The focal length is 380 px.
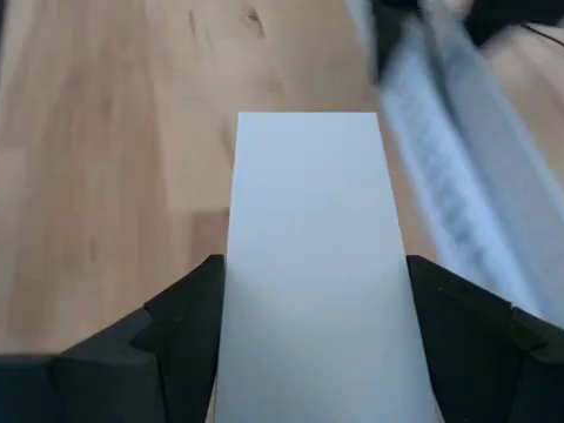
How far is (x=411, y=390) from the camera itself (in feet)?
0.271

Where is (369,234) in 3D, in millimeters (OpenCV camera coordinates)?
(24, 6, 104)

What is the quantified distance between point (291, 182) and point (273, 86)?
0.181 meters

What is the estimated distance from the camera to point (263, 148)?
122mm

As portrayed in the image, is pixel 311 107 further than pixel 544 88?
No

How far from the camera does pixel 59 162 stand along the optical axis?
0.719 feet

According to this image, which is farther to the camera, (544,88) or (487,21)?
(544,88)

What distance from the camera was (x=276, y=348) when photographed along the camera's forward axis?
86 millimetres

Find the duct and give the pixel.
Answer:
(462, 201)

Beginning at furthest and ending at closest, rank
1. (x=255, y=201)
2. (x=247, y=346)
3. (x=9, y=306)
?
(x=9, y=306) > (x=255, y=201) > (x=247, y=346)

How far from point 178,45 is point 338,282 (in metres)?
0.252

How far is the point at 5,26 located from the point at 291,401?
32.4 centimetres

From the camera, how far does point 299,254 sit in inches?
3.92

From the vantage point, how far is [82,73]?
256 mm

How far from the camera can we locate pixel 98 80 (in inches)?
10.03

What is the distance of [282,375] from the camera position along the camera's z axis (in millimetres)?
83

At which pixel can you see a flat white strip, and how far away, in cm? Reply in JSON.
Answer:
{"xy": [309, 235], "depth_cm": 10.3}

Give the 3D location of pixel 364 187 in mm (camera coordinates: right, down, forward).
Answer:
(25, -7, 113)

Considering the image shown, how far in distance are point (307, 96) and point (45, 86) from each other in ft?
0.573
